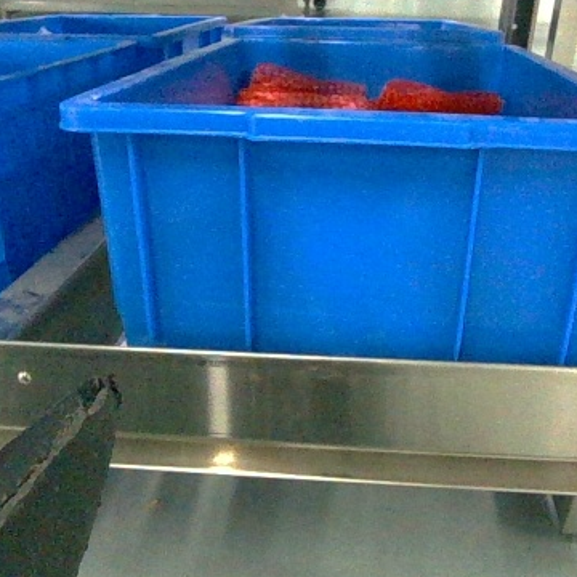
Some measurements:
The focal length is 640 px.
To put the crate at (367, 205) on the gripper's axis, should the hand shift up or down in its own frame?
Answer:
down
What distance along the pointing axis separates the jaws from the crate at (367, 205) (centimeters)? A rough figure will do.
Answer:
approximately 27 cm
